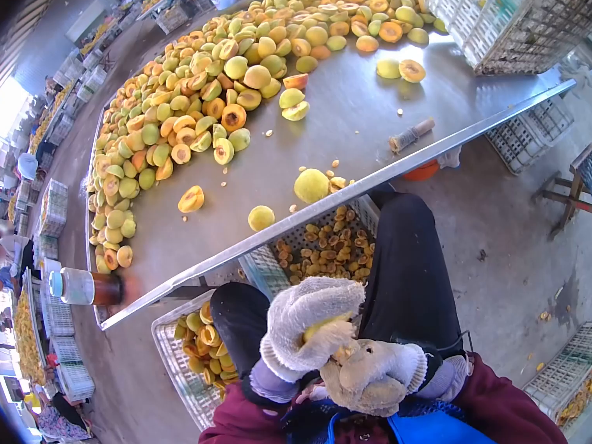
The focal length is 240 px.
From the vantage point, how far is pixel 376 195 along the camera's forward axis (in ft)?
1.780

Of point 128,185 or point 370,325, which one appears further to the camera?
point 128,185

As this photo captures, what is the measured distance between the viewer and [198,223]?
52.8 centimetres

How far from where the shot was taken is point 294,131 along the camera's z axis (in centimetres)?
50.6

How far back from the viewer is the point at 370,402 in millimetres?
175

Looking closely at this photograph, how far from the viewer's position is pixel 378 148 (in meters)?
0.440

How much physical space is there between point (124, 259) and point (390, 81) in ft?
2.812

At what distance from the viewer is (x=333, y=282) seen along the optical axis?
0.218m

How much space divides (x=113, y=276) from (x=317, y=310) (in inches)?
28.14

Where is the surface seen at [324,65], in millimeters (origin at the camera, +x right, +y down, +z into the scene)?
(67, -409, 527)

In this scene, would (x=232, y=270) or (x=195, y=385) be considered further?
(x=232, y=270)

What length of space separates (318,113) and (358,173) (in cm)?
17.3

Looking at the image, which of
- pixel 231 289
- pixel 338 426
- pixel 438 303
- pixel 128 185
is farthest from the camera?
pixel 128 185

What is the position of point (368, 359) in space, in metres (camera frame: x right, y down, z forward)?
(0.065, 0.129, 0.189)

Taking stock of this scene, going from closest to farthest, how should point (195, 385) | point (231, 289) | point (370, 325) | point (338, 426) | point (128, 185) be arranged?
point (338, 426) → point (370, 325) → point (231, 289) → point (128, 185) → point (195, 385)

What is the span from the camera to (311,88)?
0.524 metres

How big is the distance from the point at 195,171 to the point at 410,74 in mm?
569

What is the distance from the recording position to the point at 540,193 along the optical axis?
23.84 inches

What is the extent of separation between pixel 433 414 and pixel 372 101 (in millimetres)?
574

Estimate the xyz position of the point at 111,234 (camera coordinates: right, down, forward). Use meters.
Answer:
(-0.555, 0.037, 0.559)

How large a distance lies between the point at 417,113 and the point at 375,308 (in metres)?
0.413

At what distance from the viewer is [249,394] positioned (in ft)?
0.794
